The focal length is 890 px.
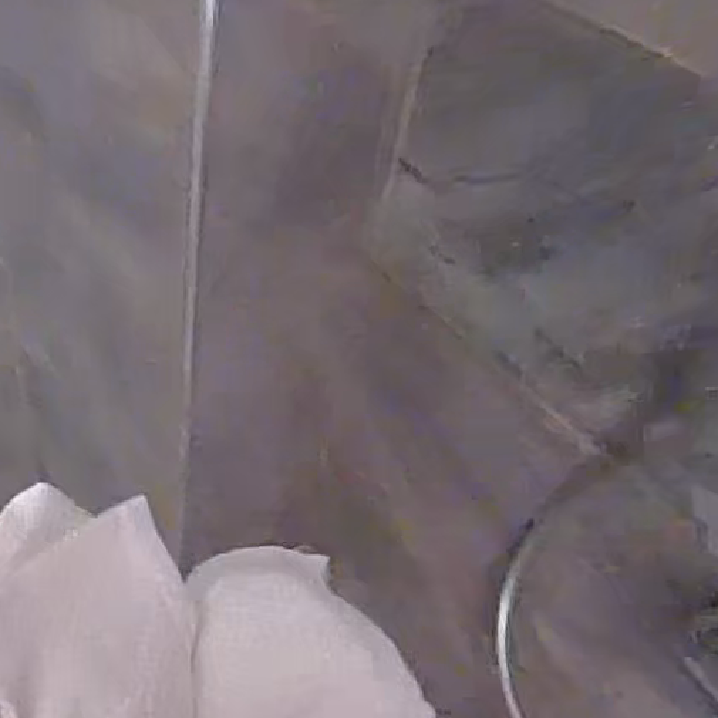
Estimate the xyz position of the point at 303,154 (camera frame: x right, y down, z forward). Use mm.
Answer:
(-59, -191, 871)

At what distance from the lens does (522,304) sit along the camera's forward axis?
81.1 cm

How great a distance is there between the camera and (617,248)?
2.410 ft

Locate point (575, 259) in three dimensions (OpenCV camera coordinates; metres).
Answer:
(0.161, -0.074, 0.763)

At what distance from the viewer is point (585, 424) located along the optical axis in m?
0.797

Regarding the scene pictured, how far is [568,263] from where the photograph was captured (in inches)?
30.21

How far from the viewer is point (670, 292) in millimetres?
711

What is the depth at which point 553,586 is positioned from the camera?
0.865m

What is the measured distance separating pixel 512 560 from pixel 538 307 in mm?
255

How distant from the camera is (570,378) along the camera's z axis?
2.605 ft

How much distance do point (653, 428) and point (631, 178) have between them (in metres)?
0.190

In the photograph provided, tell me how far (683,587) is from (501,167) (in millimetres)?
369

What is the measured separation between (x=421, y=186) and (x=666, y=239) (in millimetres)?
225

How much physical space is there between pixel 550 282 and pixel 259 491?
43.4cm

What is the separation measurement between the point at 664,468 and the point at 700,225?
0.189m

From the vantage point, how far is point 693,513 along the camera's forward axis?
0.739 metres

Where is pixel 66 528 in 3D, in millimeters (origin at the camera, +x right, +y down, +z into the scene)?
(-111, 64, 317)

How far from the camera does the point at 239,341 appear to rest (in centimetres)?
97.4
